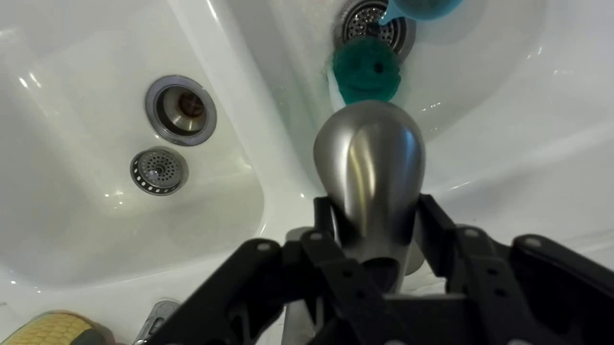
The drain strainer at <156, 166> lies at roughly 58 cm from the camera.
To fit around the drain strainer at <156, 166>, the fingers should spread 8 cm.
